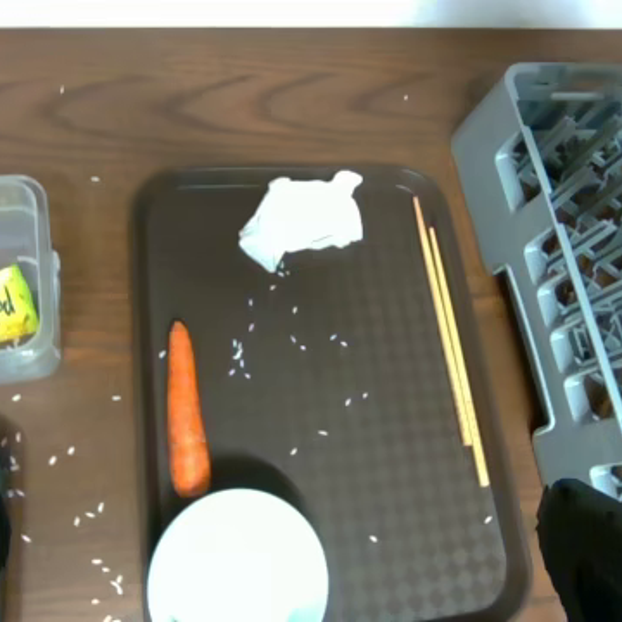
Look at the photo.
[request] Relative to my fingertips, how far to the side is the black tray at (380,482)? I need it in cm. A rough figure will do. Write numbers in words.
[reply] right nine centimetres
[request] In a straight line, how far is the carrot from the fingertips? I need it in cm. A rough figure will do. Write numbers in words.
[reply] thirty-three centimetres
[request] How far forward must the end effector still travel before its fingertips draw even with the black tray at (380,482)? I need it in cm. A rough figure will do. Write numbers in words.
[reply] twenty-eight centimetres
